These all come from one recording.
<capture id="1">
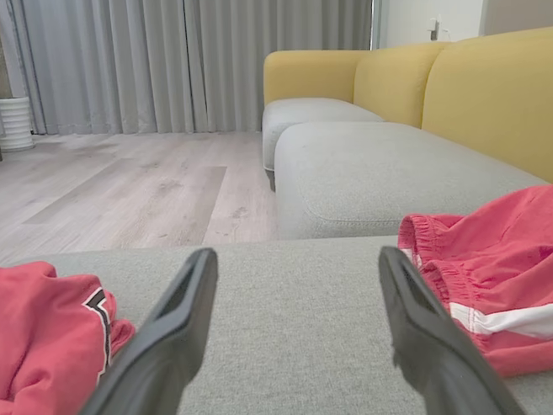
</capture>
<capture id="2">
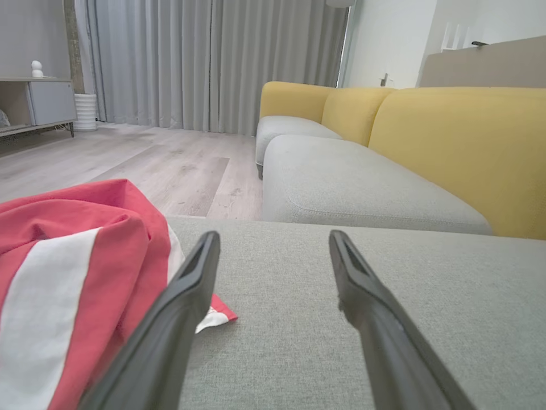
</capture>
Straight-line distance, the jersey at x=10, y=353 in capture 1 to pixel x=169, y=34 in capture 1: 372 cm.
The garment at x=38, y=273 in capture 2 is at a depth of 16 cm.
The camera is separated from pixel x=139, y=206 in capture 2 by 24 cm.
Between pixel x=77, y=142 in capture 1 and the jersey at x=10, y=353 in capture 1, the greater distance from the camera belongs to pixel x=77, y=142 in capture 1.
